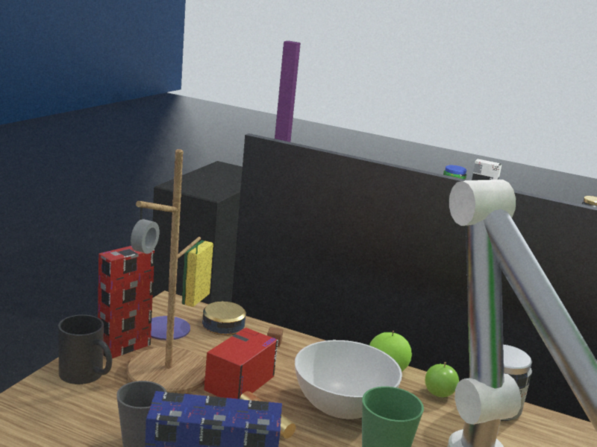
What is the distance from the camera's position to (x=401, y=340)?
1.418 meters

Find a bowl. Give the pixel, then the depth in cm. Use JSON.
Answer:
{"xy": [343, 375], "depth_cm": 138.1}

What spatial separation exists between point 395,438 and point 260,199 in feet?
2.961

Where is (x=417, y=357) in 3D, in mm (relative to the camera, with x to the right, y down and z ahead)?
(285, 322, 1851)

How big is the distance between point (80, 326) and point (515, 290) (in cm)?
73.2

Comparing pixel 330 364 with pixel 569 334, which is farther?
pixel 330 364

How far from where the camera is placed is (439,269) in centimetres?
176.4

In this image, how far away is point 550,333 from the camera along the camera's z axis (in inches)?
43.46

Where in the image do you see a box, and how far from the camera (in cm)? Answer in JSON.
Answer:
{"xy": [125, 299], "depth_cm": 137.0}

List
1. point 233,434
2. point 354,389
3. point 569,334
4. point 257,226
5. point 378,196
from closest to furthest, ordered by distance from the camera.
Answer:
point 233,434 → point 569,334 → point 354,389 → point 378,196 → point 257,226

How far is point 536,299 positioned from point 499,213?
0.444ft

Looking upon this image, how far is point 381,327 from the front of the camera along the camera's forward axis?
1.868 m

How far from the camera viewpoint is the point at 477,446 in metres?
1.174

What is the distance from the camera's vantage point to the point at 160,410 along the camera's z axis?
3.037 feet

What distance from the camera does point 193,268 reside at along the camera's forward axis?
1377 millimetres

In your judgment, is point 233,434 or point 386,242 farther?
point 386,242

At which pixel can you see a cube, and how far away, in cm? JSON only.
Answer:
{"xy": [276, 334], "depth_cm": 148.5}

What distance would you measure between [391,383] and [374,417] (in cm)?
21.3

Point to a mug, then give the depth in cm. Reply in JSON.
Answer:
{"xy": [82, 349], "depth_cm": 128.3}

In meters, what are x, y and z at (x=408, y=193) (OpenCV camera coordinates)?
(0.248, -0.068, 1.744)

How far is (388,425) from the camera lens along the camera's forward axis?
1.112 meters
